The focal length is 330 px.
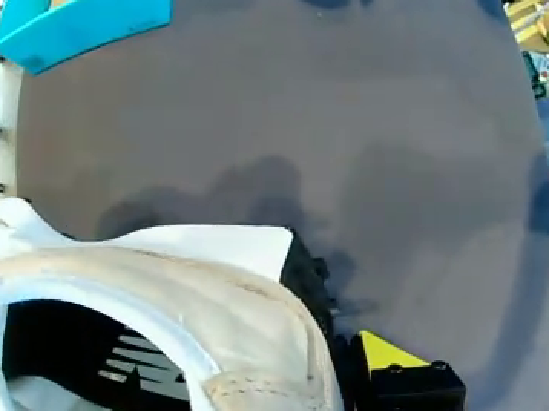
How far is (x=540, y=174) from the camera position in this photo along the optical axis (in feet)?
1.447

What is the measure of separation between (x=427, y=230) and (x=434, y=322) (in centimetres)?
15.0

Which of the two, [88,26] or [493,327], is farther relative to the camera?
[493,327]

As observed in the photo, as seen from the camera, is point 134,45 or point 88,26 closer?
point 88,26

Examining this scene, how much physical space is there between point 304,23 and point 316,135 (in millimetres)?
190

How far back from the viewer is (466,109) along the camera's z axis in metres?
0.447

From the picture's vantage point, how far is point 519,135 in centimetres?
44.4

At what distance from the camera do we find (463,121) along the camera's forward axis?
1.467ft

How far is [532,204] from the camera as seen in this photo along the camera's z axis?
0.440 metres

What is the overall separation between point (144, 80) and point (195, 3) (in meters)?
0.155

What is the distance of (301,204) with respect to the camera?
449 mm

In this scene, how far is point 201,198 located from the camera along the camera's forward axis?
0.452 metres

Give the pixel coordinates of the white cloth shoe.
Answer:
(229, 342)

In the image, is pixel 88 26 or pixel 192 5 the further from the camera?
pixel 192 5

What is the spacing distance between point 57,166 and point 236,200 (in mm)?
326

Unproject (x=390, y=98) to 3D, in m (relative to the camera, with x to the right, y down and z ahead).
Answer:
(0.171, -0.163, 0.450)

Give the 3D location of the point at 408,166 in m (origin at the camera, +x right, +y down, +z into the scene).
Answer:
(0.196, -0.059, 0.447)

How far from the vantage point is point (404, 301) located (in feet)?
1.452
